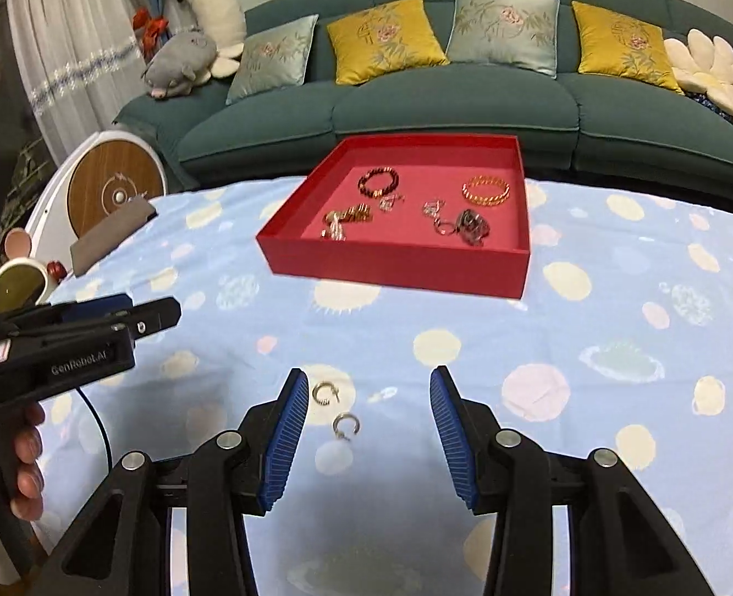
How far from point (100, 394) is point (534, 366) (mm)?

400 mm or so.

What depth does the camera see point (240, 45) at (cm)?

Around 125.8 cm.

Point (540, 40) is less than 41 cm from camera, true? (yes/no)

No.

